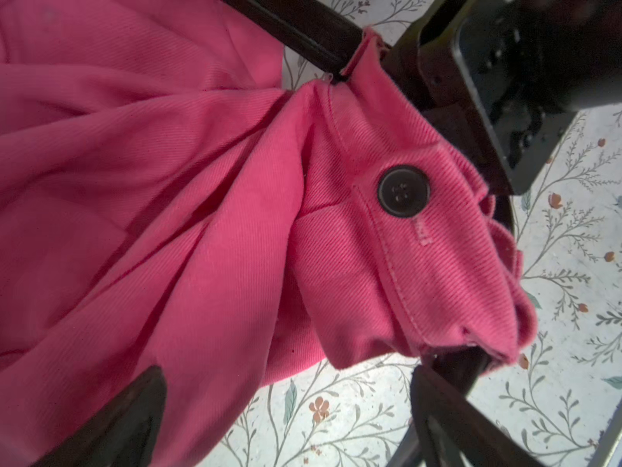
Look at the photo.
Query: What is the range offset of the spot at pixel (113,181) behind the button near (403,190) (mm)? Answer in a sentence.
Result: From the viewpoint, the spot at pixel (113,181) is farther than the button near (403,190) by approximately 33 millimeters.
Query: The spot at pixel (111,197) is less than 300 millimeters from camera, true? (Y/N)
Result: Y
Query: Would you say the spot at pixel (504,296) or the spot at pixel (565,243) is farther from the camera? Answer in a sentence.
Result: Of the pair the spot at pixel (504,296) and the spot at pixel (565,243), the one farther out is the spot at pixel (565,243).
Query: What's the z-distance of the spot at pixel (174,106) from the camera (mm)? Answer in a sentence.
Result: The spot at pixel (174,106) is at a depth of 133 millimeters.
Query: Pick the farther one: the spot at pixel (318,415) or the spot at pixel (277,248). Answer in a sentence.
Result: Given the spot at pixel (318,415) and the spot at pixel (277,248), the farther one from the lens is the spot at pixel (318,415).
